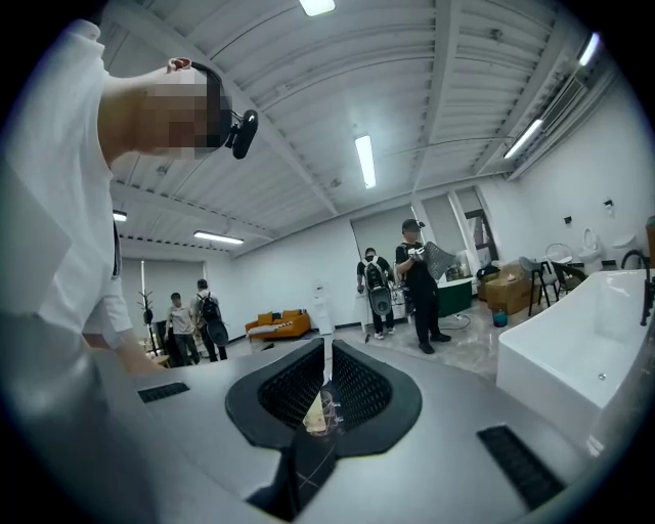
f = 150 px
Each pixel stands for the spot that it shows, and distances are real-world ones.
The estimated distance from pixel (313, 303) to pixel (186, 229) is 328.2 centimeters.
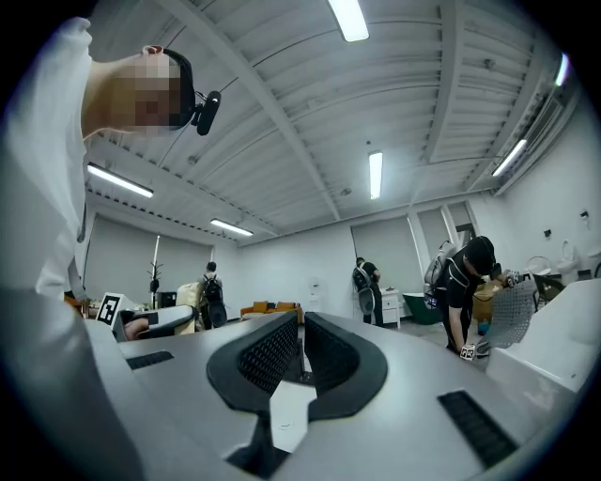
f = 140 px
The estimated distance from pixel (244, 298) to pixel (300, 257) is 245.1 centimeters.
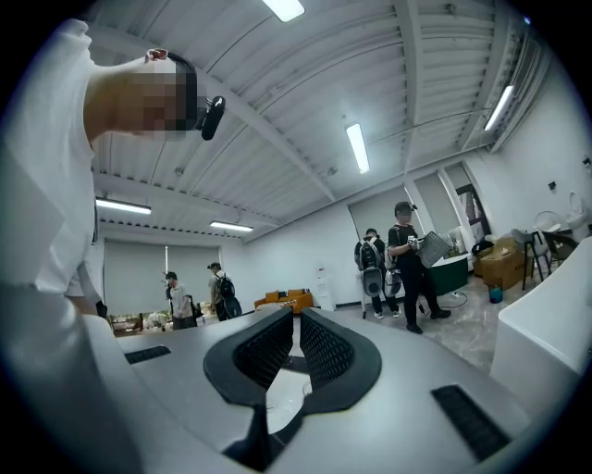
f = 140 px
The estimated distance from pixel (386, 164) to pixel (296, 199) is 224.2 centimeters.
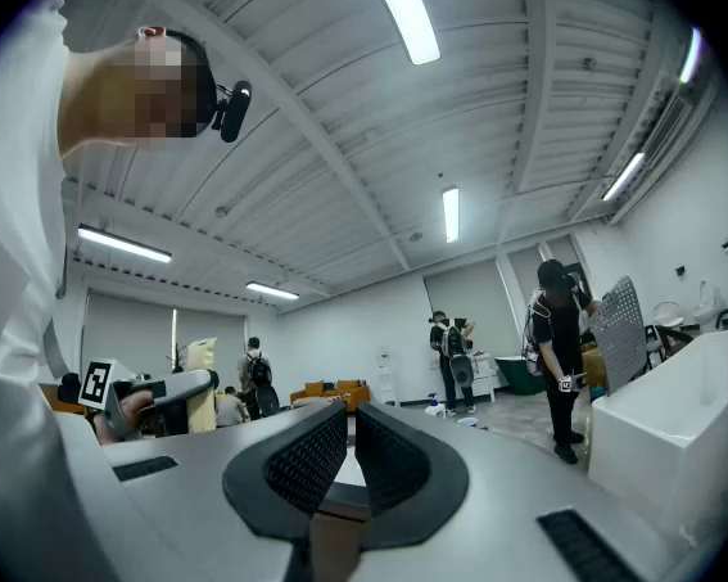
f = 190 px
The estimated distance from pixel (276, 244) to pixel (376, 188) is 156.7 centimeters.
